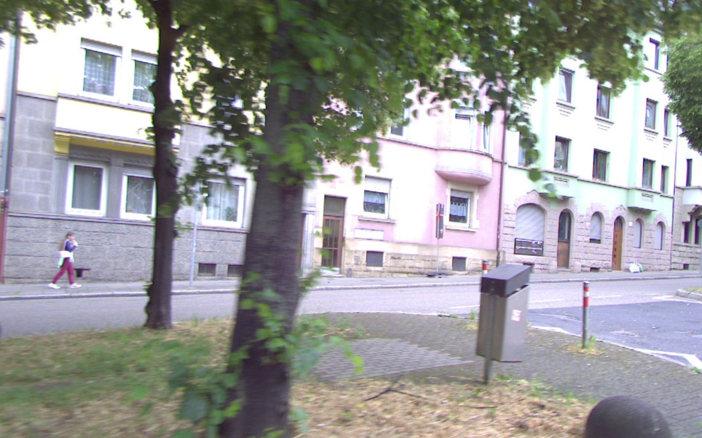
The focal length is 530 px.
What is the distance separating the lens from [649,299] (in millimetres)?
12325

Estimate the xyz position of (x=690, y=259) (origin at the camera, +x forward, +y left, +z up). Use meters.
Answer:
(31.87, -22.92, -2.44)

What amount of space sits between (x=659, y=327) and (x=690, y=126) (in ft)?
45.1

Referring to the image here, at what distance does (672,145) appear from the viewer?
30621mm

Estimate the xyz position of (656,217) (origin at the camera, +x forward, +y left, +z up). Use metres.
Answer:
(29.83, -19.32, 0.04)

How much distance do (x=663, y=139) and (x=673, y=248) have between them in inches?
249

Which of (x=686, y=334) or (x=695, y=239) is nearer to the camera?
(x=686, y=334)

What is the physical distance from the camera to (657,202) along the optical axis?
29854 mm

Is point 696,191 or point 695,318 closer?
point 695,318

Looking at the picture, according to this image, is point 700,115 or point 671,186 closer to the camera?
point 700,115

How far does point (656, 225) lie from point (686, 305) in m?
22.1

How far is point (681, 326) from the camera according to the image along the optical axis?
8.54 meters

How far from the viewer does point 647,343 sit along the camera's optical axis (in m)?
7.12

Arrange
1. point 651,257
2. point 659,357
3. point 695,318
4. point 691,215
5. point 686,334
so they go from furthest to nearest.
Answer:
point 691,215 → point 651,257 → point 695,318 → point 686,334 → point 659,357

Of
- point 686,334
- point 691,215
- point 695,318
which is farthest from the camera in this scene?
point 691,215

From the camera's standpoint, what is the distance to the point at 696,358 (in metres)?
6.25

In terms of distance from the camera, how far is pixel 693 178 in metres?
30.3

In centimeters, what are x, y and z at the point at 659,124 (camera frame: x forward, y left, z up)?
(3032, -1970, 537)

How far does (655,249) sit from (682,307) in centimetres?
2201

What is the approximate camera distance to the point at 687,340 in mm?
7281

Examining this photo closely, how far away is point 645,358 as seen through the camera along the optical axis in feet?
20.6

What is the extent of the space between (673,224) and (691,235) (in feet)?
9.40

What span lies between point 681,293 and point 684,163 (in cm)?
2153
